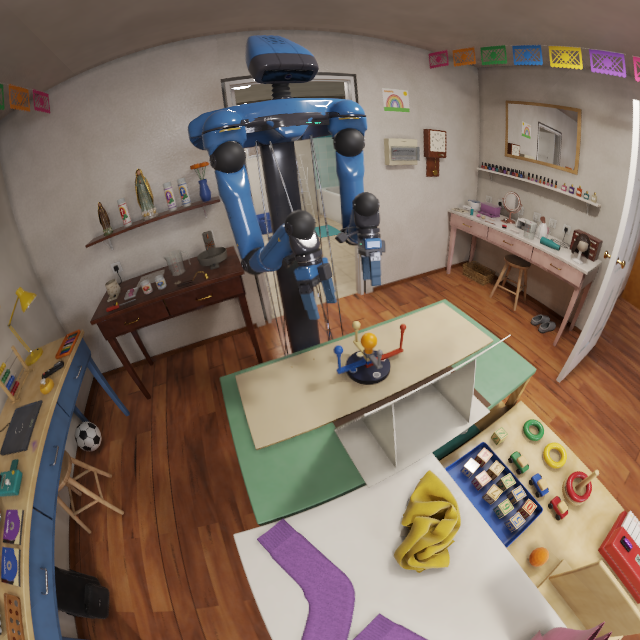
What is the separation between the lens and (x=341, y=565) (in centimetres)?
43.0

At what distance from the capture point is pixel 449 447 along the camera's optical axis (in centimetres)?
83.2

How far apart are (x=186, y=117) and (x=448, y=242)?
2835 mm

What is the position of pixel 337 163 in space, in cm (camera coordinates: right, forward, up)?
(6.3, 91.3, 56.6)

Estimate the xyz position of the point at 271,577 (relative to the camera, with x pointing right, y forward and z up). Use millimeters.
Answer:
(-102, 411, -540)

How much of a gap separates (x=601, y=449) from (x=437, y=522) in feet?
5.823

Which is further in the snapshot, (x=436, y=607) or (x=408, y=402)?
(x=408, y=402)

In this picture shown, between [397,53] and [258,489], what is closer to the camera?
[258,489]

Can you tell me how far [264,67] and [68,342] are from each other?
1.724m

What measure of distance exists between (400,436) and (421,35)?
2.670 m

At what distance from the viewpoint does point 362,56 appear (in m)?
1.527

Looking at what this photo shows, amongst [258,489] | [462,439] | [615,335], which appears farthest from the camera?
[615,335]

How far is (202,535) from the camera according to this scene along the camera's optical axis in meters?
1.068

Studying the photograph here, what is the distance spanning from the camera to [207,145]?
0.684m

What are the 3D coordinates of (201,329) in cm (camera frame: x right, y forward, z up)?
(-102.1, 228.7, -8.2)

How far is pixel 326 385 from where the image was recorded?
0.848 metres

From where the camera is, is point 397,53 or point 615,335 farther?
point 615,335

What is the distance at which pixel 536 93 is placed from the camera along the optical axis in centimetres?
142.8

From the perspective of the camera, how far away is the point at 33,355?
111.8cm

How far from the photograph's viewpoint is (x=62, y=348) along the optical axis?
46.63 inches

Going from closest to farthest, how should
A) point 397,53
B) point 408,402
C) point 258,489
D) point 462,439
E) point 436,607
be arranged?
point 436,607 < point 258,489 < point 408,402 < point 462,439 < point 397,53

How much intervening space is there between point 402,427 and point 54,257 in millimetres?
2457

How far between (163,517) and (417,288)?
290.6cm
